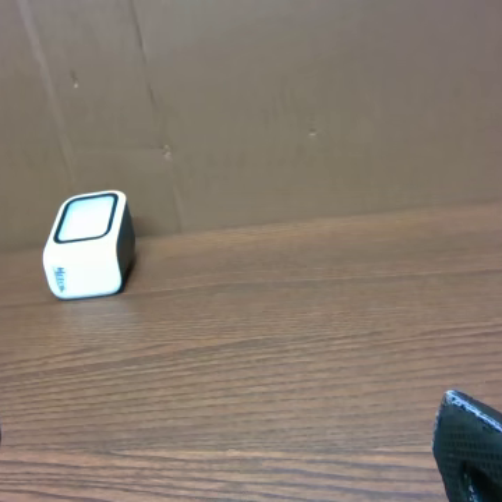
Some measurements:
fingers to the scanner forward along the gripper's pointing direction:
39.8 centimeters
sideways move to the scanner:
Left 14.4 centimeters
